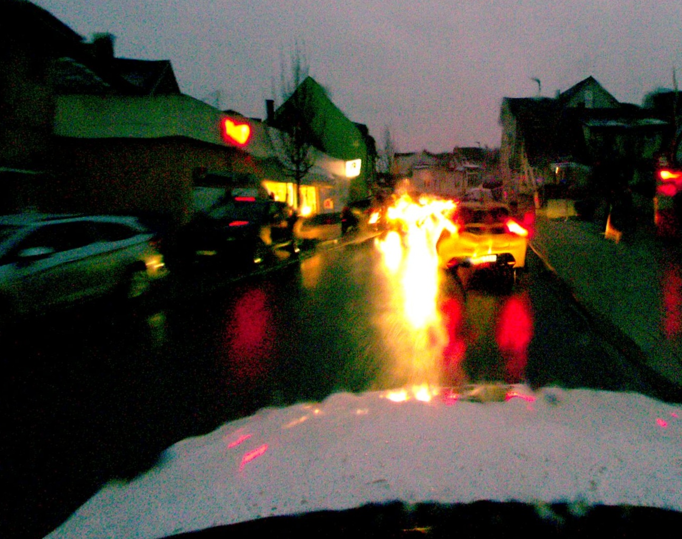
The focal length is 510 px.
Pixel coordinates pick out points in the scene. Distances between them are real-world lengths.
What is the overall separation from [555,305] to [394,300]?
236 centimetres

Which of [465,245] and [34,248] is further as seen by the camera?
[465,245]

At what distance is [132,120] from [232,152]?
4265 millimetres

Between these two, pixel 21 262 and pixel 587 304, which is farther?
pixel 21 262

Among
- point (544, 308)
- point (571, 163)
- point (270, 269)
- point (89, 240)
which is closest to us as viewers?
point (544, 308)

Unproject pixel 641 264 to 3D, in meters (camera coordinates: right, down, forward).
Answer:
(5.83, 0.01, 8.97)

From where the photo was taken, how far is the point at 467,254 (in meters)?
8.59

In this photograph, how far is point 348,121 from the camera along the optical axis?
51.2 meters

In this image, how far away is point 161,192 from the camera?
18241 millimetres

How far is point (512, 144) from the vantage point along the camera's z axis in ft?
177

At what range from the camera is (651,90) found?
172 feet

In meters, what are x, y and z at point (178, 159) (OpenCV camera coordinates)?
(-5.09, -3.63, 18.05)

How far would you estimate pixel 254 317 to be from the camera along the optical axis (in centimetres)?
754

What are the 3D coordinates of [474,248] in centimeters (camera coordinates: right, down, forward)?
(233, -32, 862)

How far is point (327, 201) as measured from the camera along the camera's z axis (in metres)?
33.0

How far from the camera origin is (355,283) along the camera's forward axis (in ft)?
31.3

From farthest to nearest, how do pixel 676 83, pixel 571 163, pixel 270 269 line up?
1. pixel 571 163
2. pixel 676 83
3. pixel 270 269

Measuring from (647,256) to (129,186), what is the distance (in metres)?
15.8

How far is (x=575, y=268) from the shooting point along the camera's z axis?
9.19 metres

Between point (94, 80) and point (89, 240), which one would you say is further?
point (94, 80)

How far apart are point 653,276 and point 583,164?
111ft

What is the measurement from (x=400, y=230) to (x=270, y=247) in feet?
45.1

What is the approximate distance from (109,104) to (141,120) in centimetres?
105
